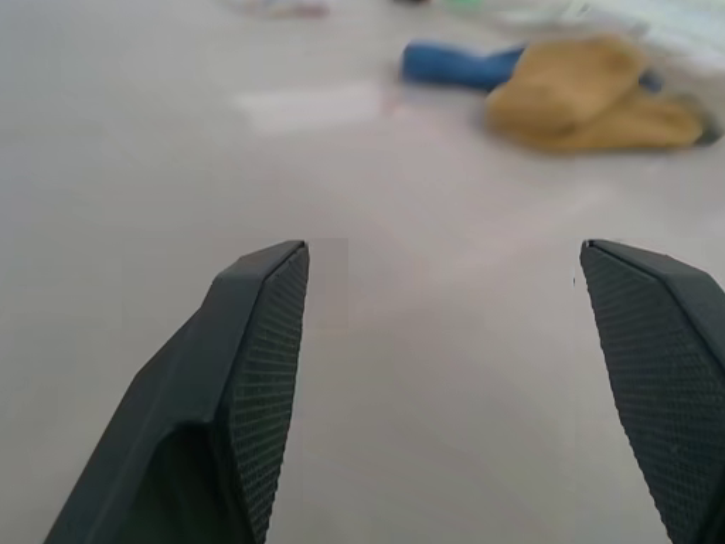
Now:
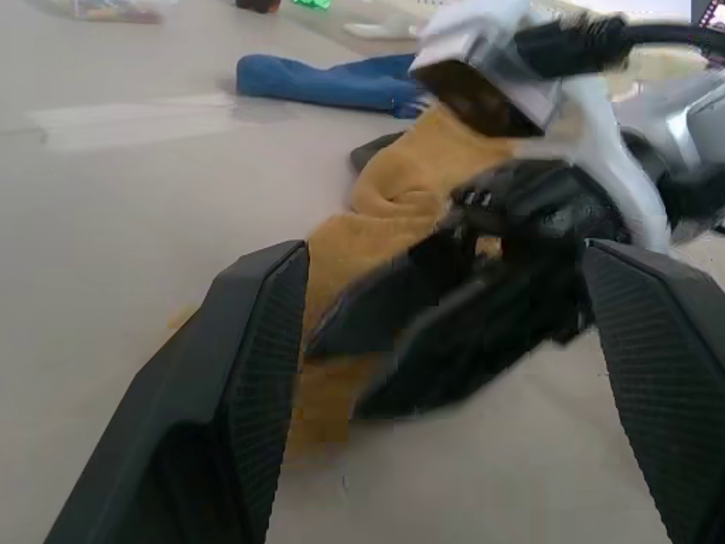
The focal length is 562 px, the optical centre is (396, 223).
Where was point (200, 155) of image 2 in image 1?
[370, 137]
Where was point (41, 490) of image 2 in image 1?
hidden
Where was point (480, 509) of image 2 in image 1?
hidden
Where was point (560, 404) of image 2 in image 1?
out of view
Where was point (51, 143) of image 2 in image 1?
[246, 125]
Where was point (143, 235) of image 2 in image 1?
[328, 208]
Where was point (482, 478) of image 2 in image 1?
hidden
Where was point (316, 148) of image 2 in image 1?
[476, 132]
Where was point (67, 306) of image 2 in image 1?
hidden
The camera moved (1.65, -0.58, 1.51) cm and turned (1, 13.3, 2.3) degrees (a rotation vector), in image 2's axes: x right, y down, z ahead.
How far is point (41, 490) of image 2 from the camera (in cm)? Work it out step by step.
Match in image 1: hidden, so can't triangulate
Depth by eye ~ 15.3 cm
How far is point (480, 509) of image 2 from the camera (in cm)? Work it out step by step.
Match in image 1: hidden, so can't triangulate
Depth by eye ~ 18.1 cm
